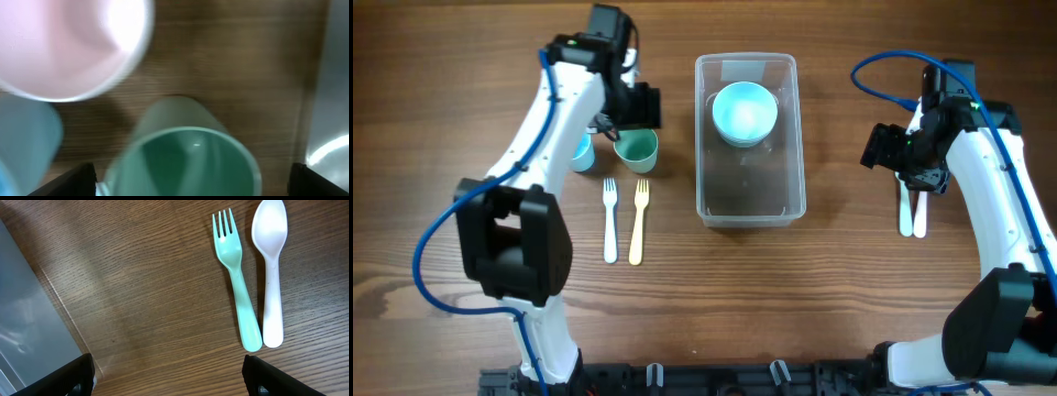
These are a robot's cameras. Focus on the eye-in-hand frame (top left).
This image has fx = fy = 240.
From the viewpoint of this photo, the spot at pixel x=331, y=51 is 0.19 meters away.
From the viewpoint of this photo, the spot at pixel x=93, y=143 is 0.21 meters away.
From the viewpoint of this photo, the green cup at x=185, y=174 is 0.19 meters away.
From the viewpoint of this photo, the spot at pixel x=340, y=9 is 0.18 meters away.
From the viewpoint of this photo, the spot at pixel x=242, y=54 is 0.19 meters away.
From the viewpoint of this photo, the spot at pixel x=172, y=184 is 0.18 meters away.
